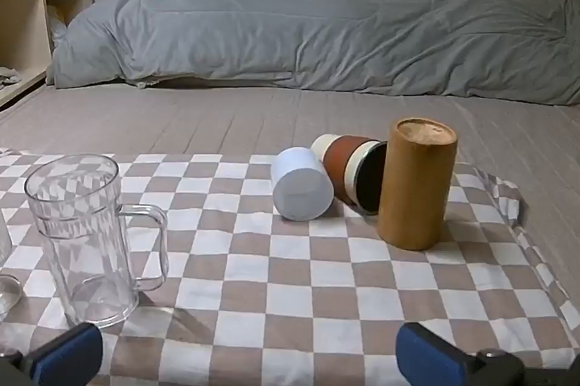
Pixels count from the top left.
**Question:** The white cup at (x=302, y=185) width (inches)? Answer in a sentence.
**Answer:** The breadth of the white cup at (x=302, y=185) is about 2.4 in.

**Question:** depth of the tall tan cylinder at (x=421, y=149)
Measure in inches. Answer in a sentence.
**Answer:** From where the picture was taken, the tall tan cylinder at (x=421, y=149) is about 15.3 in away.

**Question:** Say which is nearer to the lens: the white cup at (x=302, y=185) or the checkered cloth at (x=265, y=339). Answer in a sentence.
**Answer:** Between the white cup at (x=302, y=185) and the checkered cloth at (x=265, y=339), the one more in the foreground is the checkered cloth.

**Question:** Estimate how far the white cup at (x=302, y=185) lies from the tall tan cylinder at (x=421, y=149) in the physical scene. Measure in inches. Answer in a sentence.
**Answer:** The distance from the tall tan cylinder at (x=421, y=149) to the white cup at (x=302, y=185) is 5.3 in.

